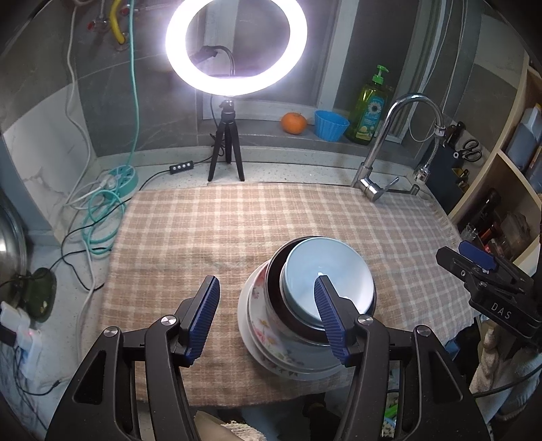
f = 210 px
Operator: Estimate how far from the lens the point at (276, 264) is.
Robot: 236mm.
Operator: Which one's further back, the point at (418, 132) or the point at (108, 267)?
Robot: The point at (418, 132).
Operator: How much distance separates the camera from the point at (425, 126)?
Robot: 561mm.
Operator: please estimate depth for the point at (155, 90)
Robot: 387mm.
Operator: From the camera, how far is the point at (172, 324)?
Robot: 72mm.
